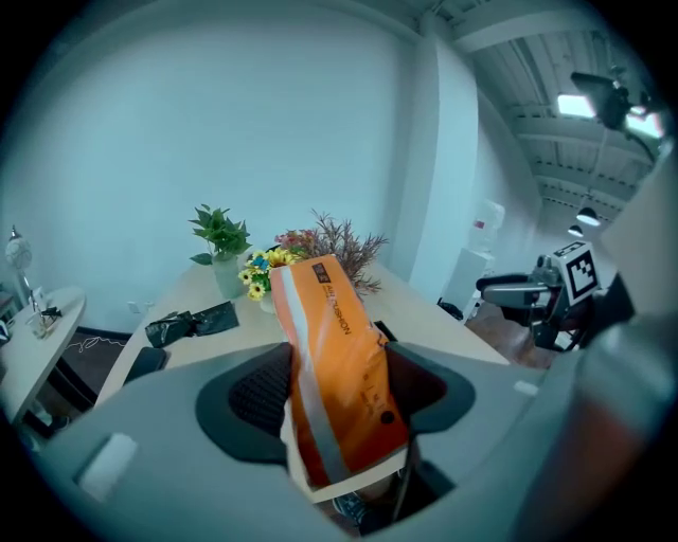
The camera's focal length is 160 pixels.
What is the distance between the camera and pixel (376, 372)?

Around 8.2 centimeters.

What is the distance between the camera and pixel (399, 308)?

Around 52.6 centimeters.

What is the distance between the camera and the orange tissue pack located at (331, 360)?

Around 8.3 centimeters.

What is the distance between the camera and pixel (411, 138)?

Around 90.1 centimeters.

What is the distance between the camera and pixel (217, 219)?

Around 45.6 centimeters.

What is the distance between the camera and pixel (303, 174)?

Around 79.5 centimeters.

